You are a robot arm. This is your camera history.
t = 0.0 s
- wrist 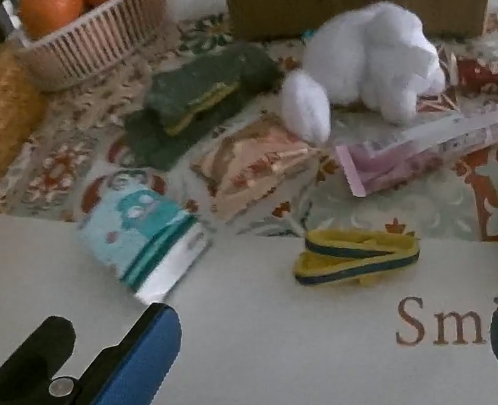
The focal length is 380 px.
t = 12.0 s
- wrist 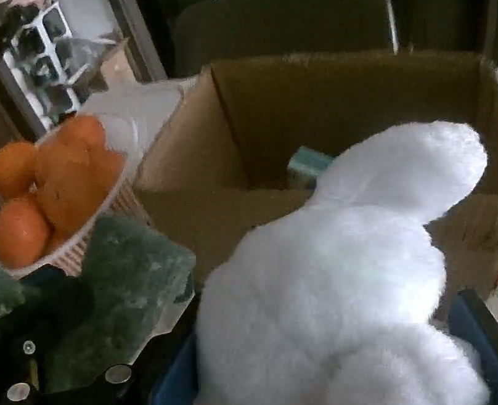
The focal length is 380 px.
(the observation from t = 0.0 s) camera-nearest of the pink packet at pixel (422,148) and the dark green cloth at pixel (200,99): the pink packet
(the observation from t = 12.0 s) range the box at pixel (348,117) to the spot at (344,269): 249 mm
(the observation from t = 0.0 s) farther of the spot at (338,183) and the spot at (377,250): the spot at (338,183)
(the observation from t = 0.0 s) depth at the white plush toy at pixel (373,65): 213 mm
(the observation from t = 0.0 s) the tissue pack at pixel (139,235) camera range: 197 mm
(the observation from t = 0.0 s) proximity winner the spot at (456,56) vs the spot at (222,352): the spot at (222,352)
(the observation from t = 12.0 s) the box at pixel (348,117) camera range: 307 mm
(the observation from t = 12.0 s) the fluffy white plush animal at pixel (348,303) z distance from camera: 79 mm
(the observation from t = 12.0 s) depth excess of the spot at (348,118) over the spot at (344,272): 227 mm
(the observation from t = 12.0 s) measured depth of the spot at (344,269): 83 mm
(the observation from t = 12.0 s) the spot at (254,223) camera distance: 216 mm
